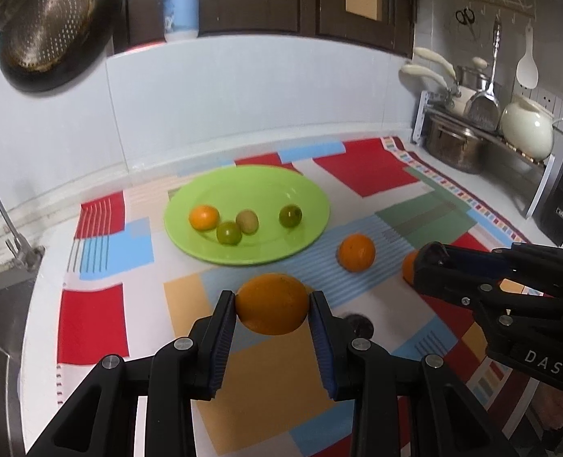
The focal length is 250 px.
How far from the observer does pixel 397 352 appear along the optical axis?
0.615 feet

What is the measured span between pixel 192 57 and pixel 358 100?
1.204 ft

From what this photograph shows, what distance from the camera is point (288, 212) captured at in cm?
29.7

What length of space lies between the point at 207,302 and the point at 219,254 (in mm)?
54

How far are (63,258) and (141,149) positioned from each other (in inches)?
8.63

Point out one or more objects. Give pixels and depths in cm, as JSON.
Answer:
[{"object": "round orange fruit", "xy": [273, 304], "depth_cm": 10.6}]

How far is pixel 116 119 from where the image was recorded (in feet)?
1.01

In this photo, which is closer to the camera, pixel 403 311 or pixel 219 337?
pixel 219 337

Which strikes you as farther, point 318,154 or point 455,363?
point 318,154

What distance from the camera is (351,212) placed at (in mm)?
350

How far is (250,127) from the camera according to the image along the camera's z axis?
1.416 ft

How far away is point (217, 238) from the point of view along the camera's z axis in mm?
273

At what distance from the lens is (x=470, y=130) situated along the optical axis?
0.45m

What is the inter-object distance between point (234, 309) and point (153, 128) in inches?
14.39

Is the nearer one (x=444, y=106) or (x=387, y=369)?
(x=387, y=369)

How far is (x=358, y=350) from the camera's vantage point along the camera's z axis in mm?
77

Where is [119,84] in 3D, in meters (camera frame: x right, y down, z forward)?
(-0.245, -0.225, 0.275)

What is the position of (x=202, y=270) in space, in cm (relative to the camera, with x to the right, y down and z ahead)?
(-8.6, 4.5, 25.9)
